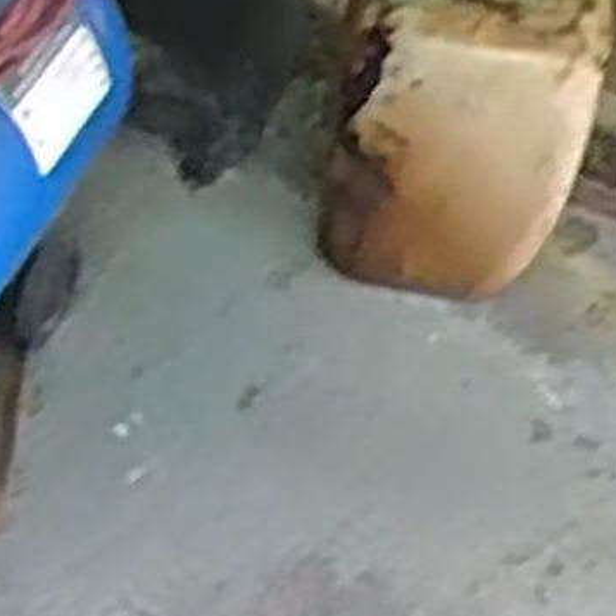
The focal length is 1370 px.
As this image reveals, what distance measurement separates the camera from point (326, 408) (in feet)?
6.419

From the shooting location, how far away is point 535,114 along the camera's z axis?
5.663 feet

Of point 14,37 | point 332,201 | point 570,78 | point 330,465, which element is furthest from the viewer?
point 332,201

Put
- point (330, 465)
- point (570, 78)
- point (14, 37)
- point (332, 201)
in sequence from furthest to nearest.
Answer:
point (332, 201), point (330, 465), point (570, 78), point (14, 37)

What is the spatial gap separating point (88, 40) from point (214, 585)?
2.256 feet

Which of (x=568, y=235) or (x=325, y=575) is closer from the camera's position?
(x=325, y=575)

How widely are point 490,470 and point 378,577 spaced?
0.235 meters

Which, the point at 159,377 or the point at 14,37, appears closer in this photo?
the point at 14,37

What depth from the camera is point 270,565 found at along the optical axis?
1761mm

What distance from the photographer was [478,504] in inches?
72.79

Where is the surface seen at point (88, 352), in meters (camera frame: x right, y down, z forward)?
(-0.312, 0.063, 1.942)

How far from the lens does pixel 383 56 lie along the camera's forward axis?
5.676 ft

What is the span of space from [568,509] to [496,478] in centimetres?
10.4

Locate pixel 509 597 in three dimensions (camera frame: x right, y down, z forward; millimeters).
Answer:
(259, 371, 1754)

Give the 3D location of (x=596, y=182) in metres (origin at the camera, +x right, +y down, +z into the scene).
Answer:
(0.472, -0.204, 2.327)

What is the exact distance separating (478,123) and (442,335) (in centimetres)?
38.0

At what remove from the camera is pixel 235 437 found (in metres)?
1.904

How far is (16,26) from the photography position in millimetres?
1474

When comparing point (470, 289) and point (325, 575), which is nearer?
point (325, 575)

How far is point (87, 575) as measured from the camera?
1713 mm

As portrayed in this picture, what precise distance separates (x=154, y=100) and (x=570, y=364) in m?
0.735

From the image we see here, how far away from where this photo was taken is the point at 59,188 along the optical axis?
166.2cm

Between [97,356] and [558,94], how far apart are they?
72.0cm
